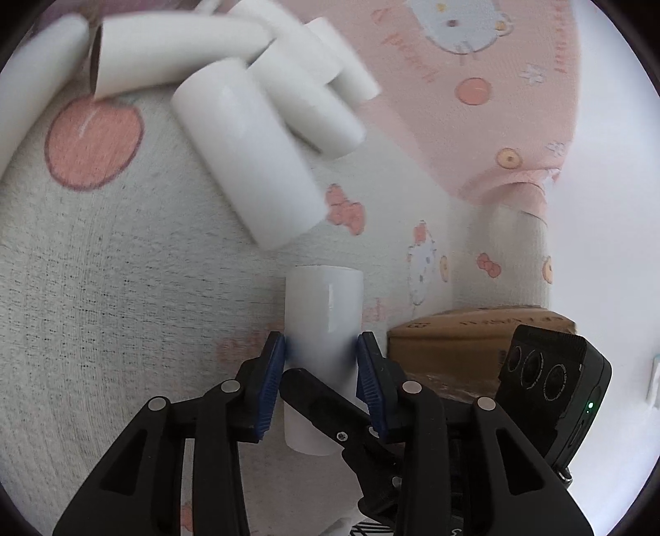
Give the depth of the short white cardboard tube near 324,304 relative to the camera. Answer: 11.8cm
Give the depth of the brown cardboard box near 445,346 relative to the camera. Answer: 20.9cm
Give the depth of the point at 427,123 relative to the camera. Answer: 33.5cm
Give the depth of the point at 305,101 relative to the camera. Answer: 13.4cm
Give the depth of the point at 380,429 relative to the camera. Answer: 6.7cm
